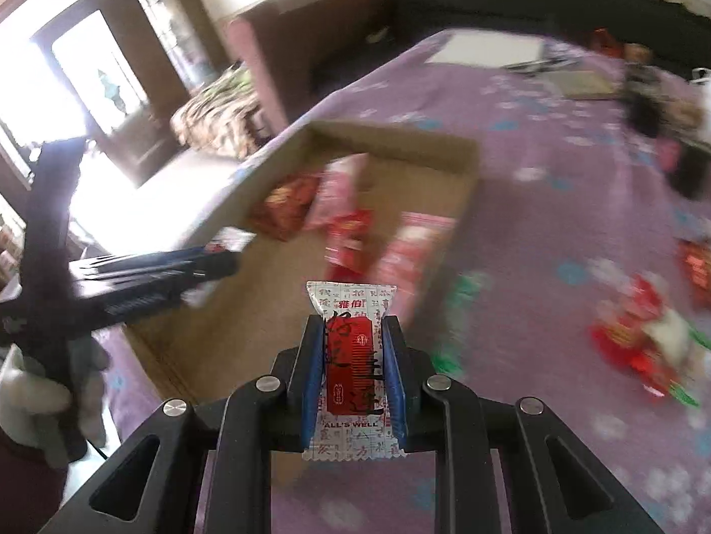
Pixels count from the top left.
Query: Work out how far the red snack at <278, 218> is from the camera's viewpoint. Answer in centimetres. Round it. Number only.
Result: 28
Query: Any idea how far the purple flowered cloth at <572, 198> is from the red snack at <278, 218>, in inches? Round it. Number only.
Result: 10
